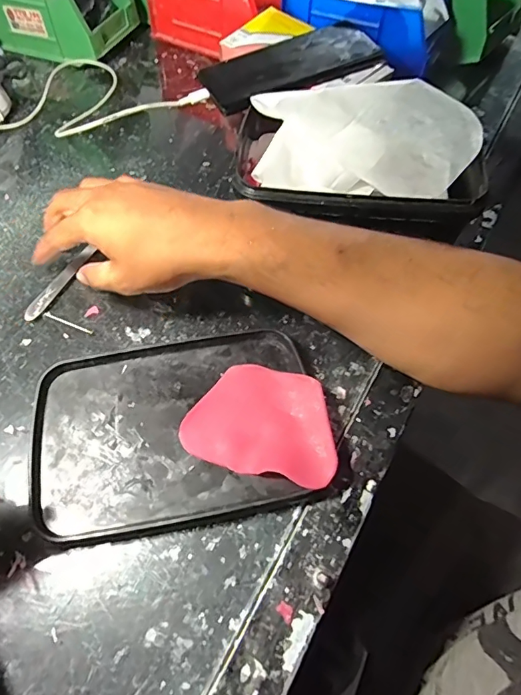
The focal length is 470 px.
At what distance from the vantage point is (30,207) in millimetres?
417

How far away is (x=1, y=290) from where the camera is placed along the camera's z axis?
0.368 metres

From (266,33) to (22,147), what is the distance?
27.8 centimetres

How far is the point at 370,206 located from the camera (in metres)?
0.326

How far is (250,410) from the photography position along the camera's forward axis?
0.310 metres

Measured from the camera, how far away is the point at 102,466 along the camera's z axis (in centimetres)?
29.5

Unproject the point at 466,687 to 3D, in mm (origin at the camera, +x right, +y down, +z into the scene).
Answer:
(123, 203, 304)

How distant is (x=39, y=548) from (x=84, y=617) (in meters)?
0.047

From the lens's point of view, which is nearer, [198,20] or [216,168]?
[216,168]

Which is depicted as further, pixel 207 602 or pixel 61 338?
pixel 61 338

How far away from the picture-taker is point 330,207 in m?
0.331

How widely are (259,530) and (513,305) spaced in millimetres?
197

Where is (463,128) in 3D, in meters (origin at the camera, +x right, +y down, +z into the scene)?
(0.152, -0.165, 0.353)

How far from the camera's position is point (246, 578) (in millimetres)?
268

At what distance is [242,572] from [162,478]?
71 millimetres

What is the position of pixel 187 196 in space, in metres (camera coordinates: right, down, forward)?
(-0.049, -0.100, 0.302)

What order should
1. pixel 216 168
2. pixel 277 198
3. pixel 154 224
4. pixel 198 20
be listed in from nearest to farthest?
pixel 154 224, pixel 277 198, pixel 216 168, pixel 198 20

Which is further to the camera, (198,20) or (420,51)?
(198,20)

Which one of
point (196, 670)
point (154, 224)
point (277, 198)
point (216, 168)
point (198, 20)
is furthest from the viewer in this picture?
point (198, 20)

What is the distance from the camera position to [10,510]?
28.2 centimetres

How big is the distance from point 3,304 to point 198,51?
410 millimetres

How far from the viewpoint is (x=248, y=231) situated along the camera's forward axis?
0.937 feet

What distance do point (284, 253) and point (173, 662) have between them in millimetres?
228
